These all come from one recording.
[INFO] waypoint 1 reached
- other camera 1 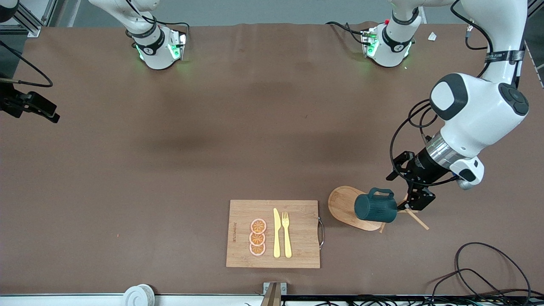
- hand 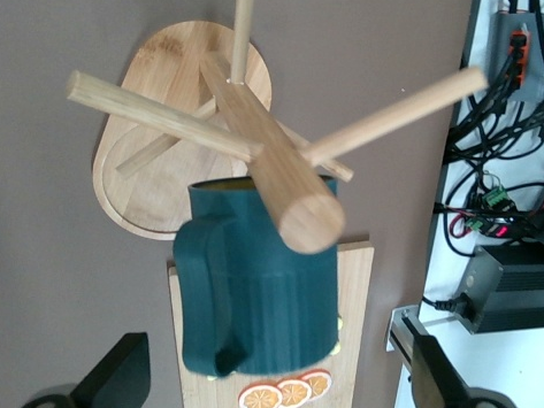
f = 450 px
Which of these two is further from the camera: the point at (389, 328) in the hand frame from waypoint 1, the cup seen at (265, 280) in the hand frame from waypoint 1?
The point at (389, 328) in the hand frame from waypoint 1.
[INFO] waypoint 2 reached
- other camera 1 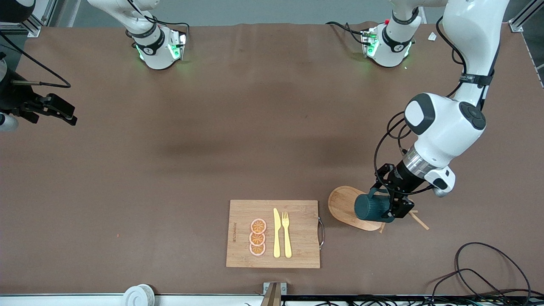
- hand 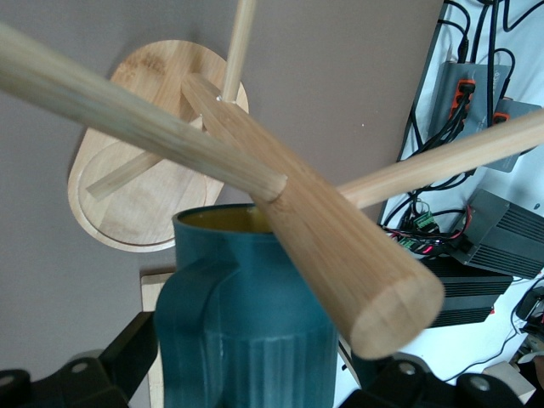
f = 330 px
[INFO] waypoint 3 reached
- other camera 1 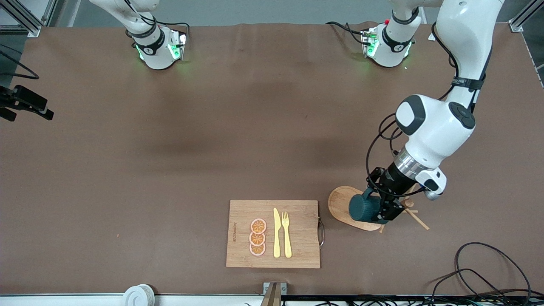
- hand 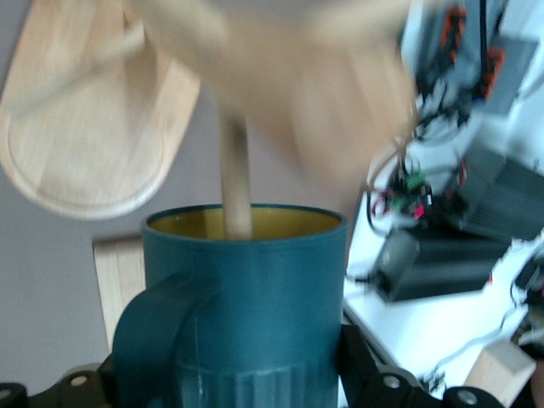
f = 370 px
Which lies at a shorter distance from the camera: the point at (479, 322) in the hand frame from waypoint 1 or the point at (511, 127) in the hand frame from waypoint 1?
The point at (511, 127) in the hand frame from waypoint 1 is closer.
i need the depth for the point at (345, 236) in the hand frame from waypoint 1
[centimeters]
Somewhere near 53.2 centimeters.
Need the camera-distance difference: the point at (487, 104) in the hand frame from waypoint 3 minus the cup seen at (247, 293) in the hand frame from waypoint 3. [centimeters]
Roughly 35.2 centimeters.
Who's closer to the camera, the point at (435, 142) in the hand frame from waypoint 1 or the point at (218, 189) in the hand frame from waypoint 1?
The point at (218, 189) in the hand frame from waypoint 1.
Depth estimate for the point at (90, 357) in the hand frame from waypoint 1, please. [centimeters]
52.6 centimeters from the camera.
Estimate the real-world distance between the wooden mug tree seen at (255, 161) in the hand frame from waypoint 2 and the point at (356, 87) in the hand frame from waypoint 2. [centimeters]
It comes to 31.1 centimeters.
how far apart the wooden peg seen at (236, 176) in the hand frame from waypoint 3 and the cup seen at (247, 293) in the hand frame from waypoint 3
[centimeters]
4.0 centimeters
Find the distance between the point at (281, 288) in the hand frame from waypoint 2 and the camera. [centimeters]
About 11.5 centimeters from the camera.
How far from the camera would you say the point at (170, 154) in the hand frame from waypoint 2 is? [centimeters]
7.6 centimeters or so.
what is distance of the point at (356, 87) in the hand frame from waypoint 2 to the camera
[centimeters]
Approximately 36.6 centimeters.
